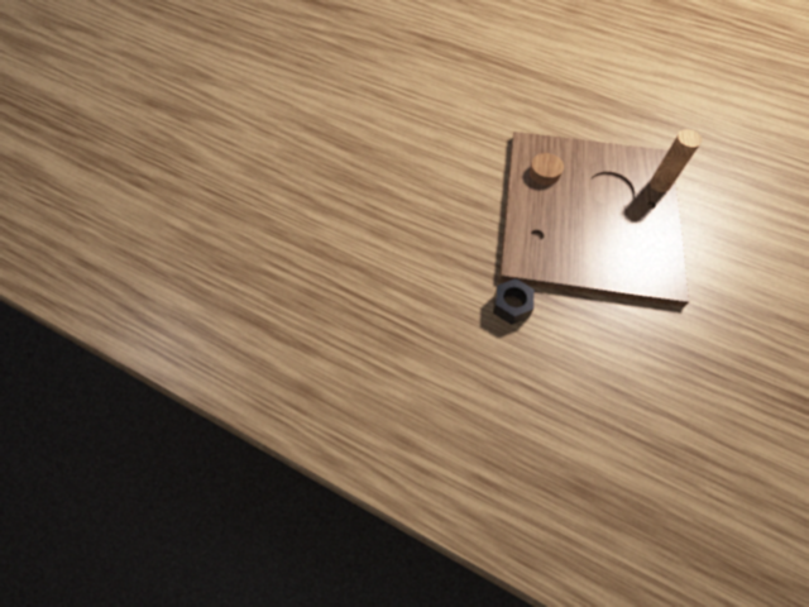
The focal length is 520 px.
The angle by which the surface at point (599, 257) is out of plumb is 90°.
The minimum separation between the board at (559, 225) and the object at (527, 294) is 0.6 cm.
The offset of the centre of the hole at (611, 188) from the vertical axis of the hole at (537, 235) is 9.8 cm.
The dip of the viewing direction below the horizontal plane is 61°.
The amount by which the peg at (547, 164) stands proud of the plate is 1.2 cm.
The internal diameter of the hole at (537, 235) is 1.3 cm.
